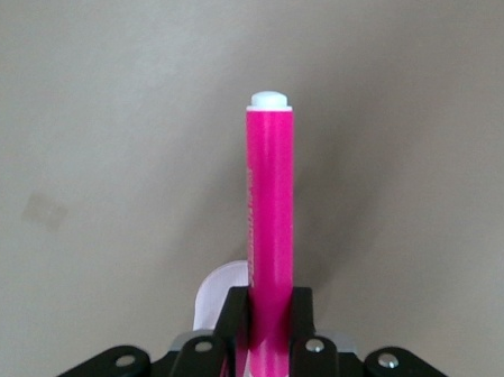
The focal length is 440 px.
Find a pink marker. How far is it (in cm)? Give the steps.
Location: (268, 116)
Edge pixels: (248, 237), (292, 237)
Size in pixels = 292 - 248 = 44 px
Real size ≈ 1.4 cm
Distance from the camera = focal length · real size / size in pixels = 440 · 1.4 / 44 = 14.0 cm
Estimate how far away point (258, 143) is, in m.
0.129
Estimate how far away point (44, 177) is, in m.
0.331
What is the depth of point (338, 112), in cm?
36.3
